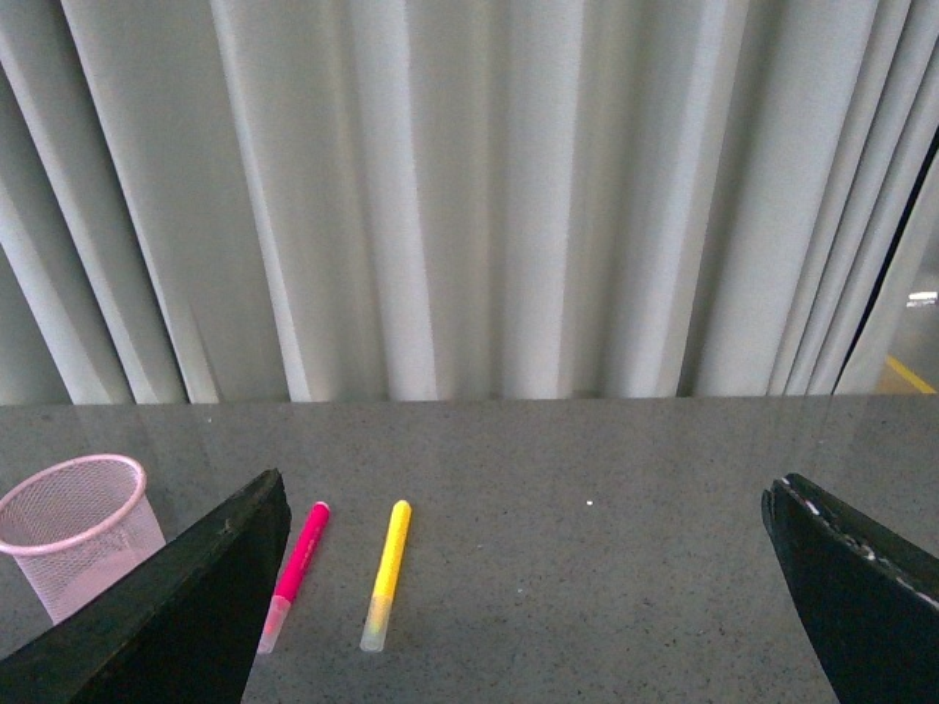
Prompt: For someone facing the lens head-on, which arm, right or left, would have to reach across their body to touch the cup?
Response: left

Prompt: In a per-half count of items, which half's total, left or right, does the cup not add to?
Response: right

